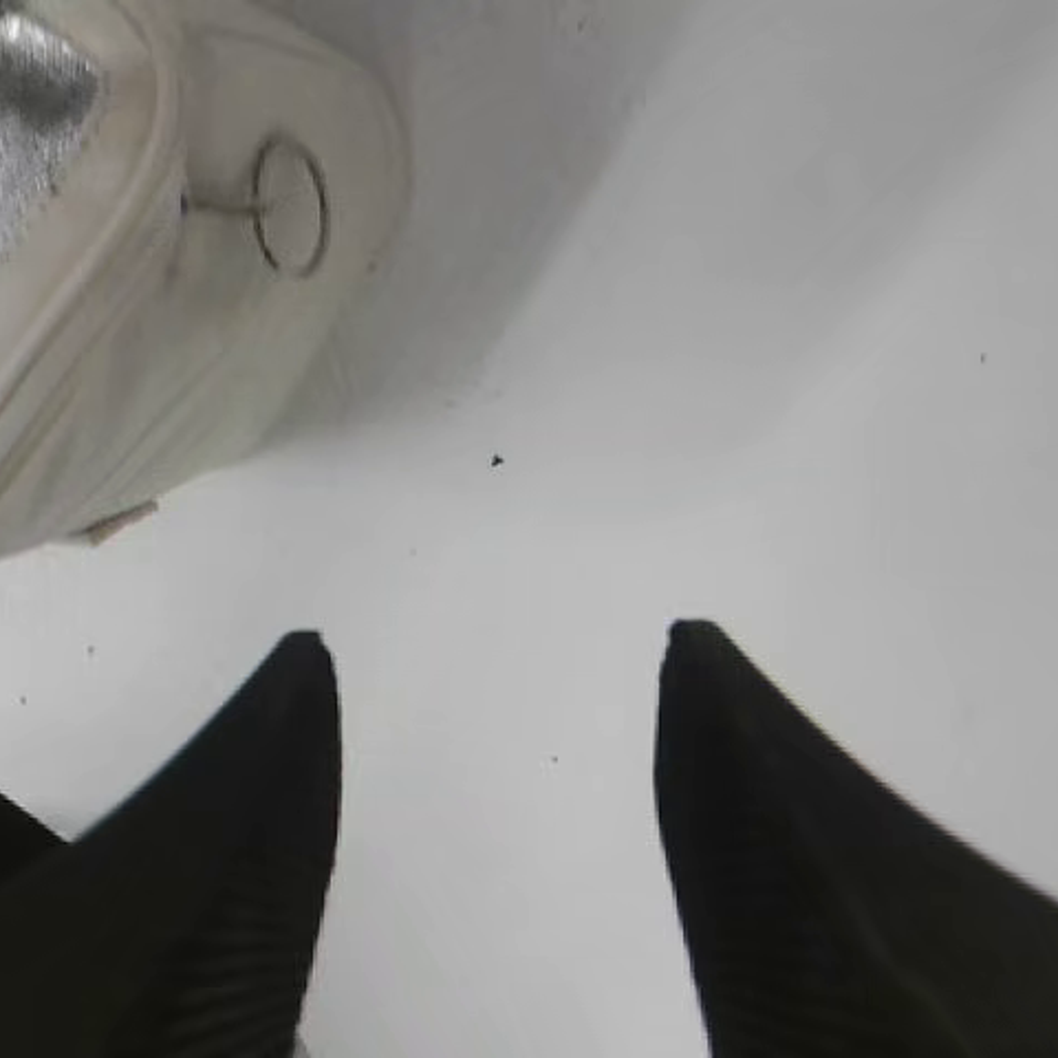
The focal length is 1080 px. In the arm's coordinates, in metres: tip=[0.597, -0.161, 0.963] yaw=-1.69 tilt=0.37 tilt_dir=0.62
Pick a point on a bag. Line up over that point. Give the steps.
Bag: at (95, 221)
Spot straight below the gripper: (651, 481)
Offset right in the image ≈ -0.086 m
Offset up in the image ≈ 0.060 m
Image right, in the arm's axes = (cos(yaw), sin(yaw)) = (cos(-1.69), sin(-1.69)) = (-0.119, -0.993)
Image up, in the arm's axes = (-sin(yaw), cos(yaw)) = (0.993, -0.119)
Move = offset right × image right + offset up × image up = -0.086 × (-0.119, -0.993) + 0.060 × (0.993, -0.119) = (0.070, 0.078) m
Target = tip + move = (0.597, -0.161) + (0.070, 0.078) = (0.667, -0.083) m
Length of the move = √(0.070² + 0.078²) = 0.105 m
Lined up before the move (within 0.02 m)? 0.105 ≥ 0.02, so no
